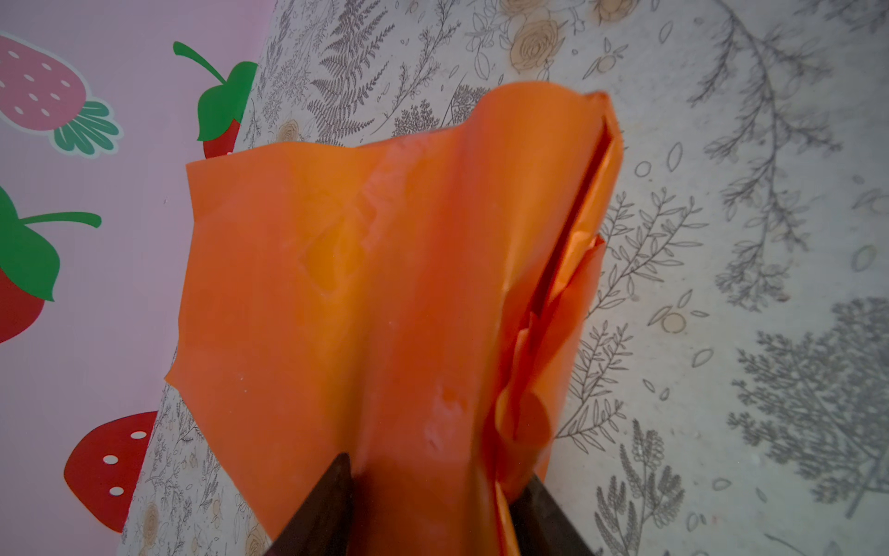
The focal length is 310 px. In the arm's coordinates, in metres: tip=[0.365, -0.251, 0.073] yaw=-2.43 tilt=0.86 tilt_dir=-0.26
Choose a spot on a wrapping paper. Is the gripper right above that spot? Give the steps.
Wrapping paper: pixel (325, 319)
Going straight down, the gripper lands at: (434, 465)
Gap right in the picture ~ -0.037 m
Gap up in the picture ~ 0.043 m
Picture right, in the arm's axes = (cos(yaw), sin(yaw)) = (cos(-2.43), sin(-2.43)) = (-0.757, -0.653)
Picture up, in the arm's axes = (-sin(yaw), cos(yaw)) = (0.653, -0.757)
Move = gap right * picture right + gap up * picture up = -0.037 * (-0.757, -0.653) + 0.043 * (0.653, -0.757) = (0.056, -0.008) m
Goal = tip + move = (0.365, -0.251) + (0.056, -0.008) = (0.421, -0.259) m
Distance to move = sqrt(0.056**2 + (-0.008)**2) = 0.057 m
Lined up (within 0.02 m)? 0.057 >= 0.02, so no
